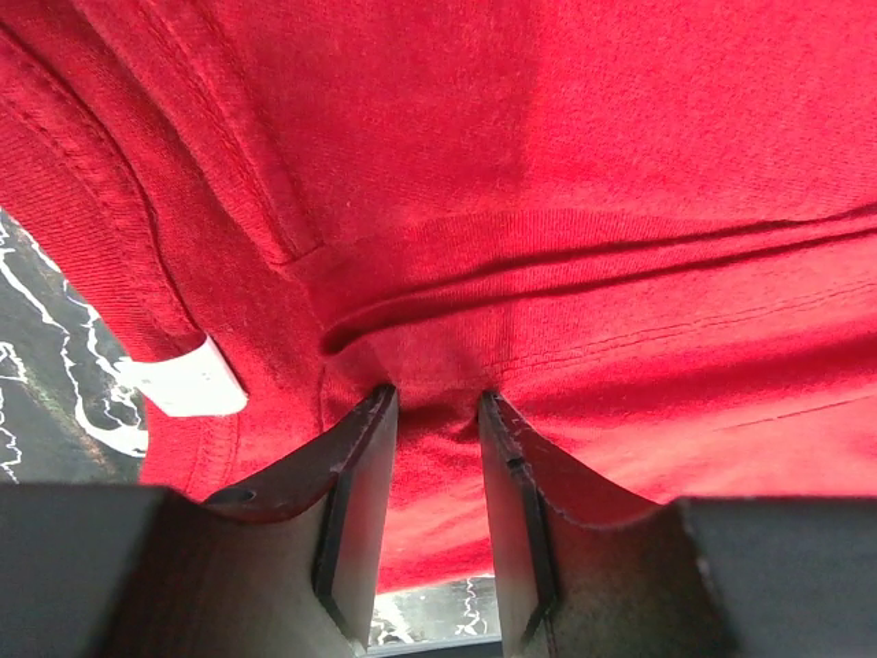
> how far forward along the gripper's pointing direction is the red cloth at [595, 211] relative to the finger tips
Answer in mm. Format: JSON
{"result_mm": 12}
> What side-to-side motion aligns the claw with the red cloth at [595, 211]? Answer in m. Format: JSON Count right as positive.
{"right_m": 0.035}
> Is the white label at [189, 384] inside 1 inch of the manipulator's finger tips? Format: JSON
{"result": false}
